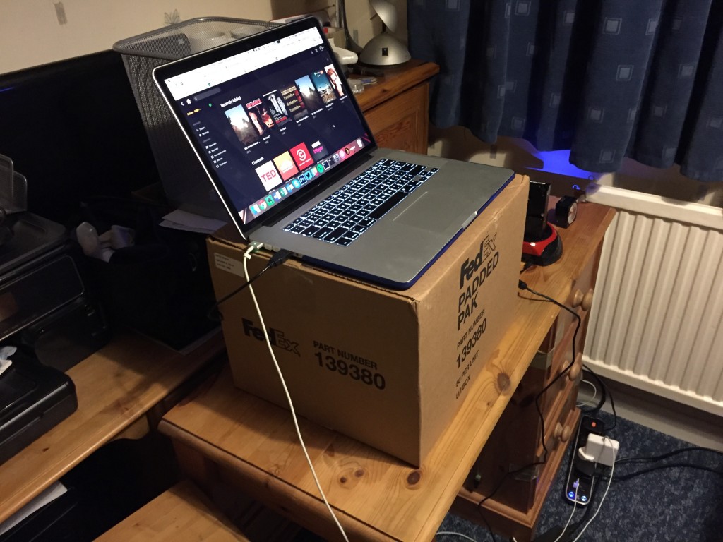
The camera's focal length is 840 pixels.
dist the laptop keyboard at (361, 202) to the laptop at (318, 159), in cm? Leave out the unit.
10.6
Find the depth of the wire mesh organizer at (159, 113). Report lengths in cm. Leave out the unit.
128.1
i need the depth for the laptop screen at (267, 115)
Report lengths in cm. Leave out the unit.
112.9
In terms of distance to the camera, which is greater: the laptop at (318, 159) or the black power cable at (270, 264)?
laptop
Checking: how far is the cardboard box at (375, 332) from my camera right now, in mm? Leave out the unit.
996
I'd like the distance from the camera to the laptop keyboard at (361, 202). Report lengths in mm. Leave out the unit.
1129
